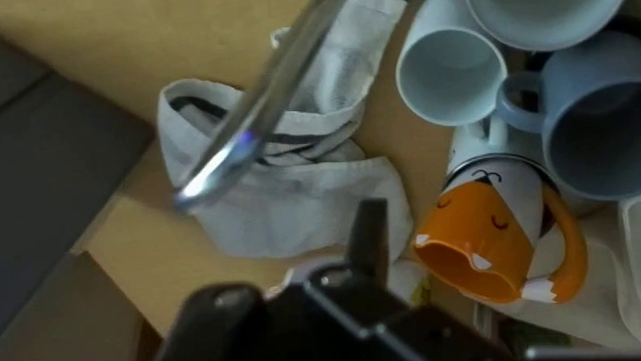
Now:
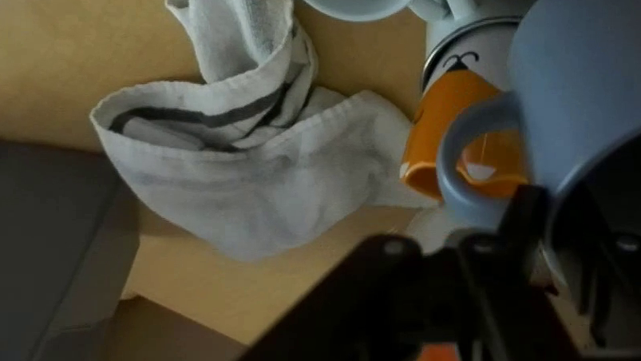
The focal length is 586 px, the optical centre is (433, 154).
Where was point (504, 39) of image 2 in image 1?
[523, 174]
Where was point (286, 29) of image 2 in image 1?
[360, 96]
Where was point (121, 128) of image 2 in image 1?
[179, 109]
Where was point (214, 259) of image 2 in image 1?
[174, 237]
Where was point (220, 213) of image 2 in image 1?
[230, 208]
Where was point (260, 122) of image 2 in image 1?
[294, 150]
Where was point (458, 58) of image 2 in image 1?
[486, 174]
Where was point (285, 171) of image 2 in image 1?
[293, 193]
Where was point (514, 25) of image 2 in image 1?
[532, 167]
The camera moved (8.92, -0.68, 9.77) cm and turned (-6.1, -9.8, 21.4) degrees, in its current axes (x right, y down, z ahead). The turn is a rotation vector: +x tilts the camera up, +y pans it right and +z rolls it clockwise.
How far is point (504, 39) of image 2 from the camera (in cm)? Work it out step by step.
In image 1: (523, 174)
Lens distortion: small
With the camera's turn undone = (523, 174) rotated by (6.1, 9.8, -21.4) degrees = (617, 57)
Shift in x = 617 - 504 = 113 px
Pixels from centre = 617 - 433 = 184 px
Depth = (focal length × move right - pixels from centre × move ahead) / shift = (586 × 8.92 - 184 × 9.77) / 113 = (5227.12 - 1797.68) / 113 = 3429.44 / 113 = 30.3 cm
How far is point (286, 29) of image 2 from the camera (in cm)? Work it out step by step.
In image 1: (360, 96)
Lens distortion: small
With the camera's turn undone = (360, 96) rotated by (6.1, 9.8, -21.4) degrees = (430, 47)
Shift in x = 430 - 286 = 144 px
Pixels from centre = 430 - 433 = -3 px
Depth = (focal length × move right - pixels from centre × move ahead) / shift = (586 × 8.92 - (-3) × 9.77) / 144 = (5227.12 - (-29.31)) / 144 = 5256.43 / 144 = 36.5 cm
